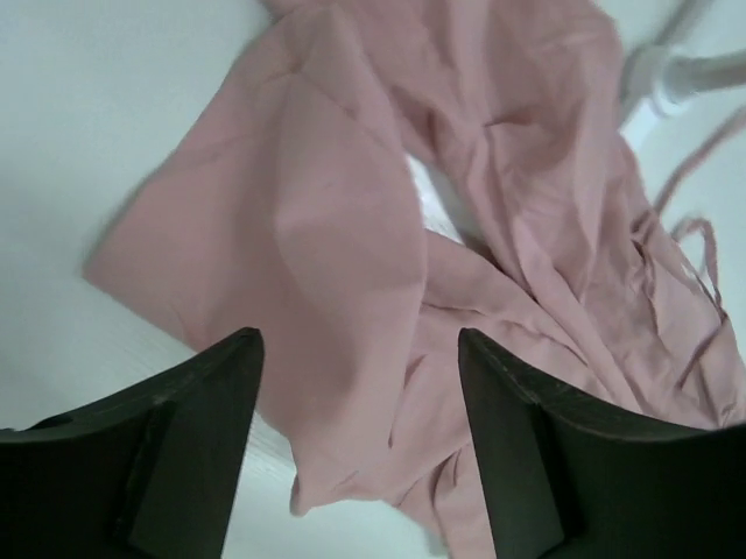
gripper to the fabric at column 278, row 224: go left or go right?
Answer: left
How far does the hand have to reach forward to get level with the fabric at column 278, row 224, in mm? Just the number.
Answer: 113
